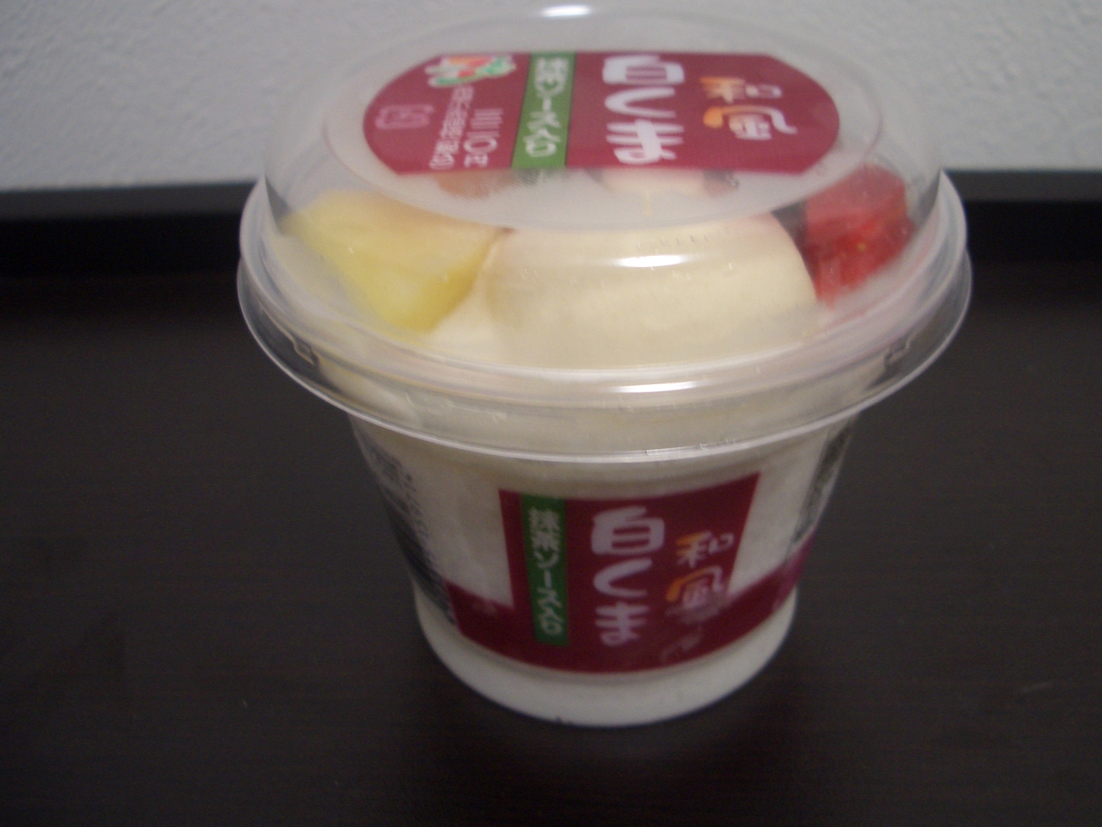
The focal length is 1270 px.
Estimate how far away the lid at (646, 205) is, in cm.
18.5
